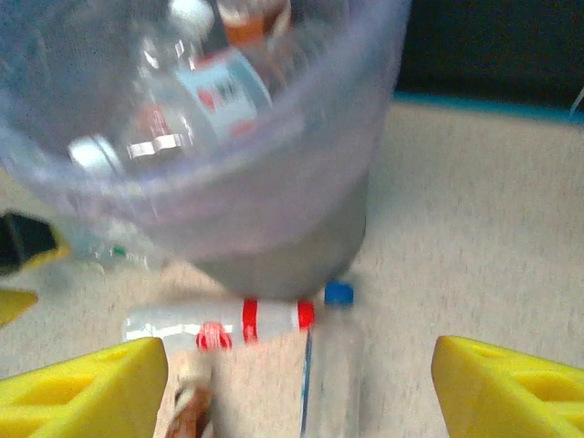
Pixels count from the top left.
- Listing them right to left as the camera sees them, which should I name first, the blue-capped bottle near (333, 365) or the red-label bottle near (228, 324)?
- The blue-capped bottle
- Is the red-label bottle near (228, 324)'s center x pixel coordinate greater than the blue-capped bottle near (333, 365)'s?
- No
